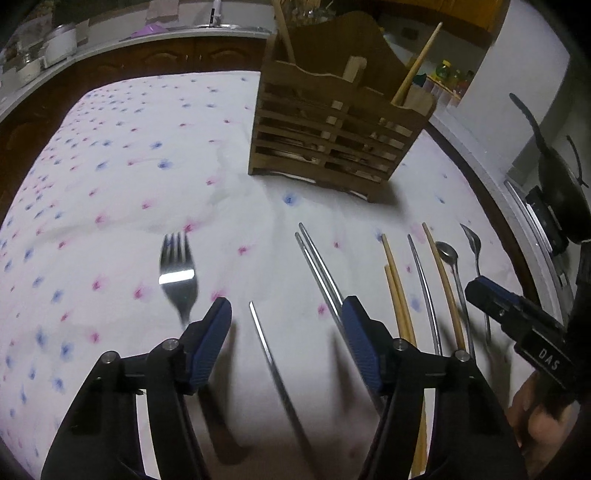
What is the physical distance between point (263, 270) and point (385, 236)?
129 mm

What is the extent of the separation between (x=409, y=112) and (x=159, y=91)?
394 mm

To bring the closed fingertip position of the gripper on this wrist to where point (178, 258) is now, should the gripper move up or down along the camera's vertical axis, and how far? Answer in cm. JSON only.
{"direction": "up", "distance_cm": 2.3}

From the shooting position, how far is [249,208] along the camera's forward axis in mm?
192

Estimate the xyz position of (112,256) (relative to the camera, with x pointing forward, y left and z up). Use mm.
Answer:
(139, 132, -10)

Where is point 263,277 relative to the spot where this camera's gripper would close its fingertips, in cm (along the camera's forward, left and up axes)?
(3.1, 1.5, 1.0)

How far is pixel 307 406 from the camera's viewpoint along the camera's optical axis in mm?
118

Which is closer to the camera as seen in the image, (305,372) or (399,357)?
(399,357)

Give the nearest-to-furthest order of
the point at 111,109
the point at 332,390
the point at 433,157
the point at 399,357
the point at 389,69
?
the point at 399,357, the point at 332,390, the point at 389,69, the point at 111,109, the point at 433,157

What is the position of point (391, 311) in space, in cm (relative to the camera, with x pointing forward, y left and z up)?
(16.9, -8.9, -5.7)

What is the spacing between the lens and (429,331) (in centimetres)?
16.5

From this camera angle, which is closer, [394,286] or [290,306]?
[290,306]

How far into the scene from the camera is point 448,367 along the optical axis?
61 mm

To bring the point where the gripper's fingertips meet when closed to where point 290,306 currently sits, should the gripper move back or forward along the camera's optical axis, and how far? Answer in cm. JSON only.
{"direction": "forward", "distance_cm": 2.4}

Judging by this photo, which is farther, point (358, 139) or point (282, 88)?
point (358, 139)

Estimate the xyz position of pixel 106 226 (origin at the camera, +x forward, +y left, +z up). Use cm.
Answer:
(14.9, 15.0, 1.4)

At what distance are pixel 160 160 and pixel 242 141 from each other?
0.096m

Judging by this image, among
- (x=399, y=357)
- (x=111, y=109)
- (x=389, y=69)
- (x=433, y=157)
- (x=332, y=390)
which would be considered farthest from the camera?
(x=433, y=157)

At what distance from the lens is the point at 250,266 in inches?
6.45

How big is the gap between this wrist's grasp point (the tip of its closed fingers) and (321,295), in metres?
0.043

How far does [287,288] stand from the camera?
16.1 centimetres

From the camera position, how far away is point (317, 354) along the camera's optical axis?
139 mm

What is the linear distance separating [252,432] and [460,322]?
0.217 metres

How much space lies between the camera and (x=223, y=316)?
0.111m

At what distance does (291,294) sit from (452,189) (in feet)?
1.179

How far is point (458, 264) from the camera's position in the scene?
0.221 m

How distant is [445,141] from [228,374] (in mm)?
644
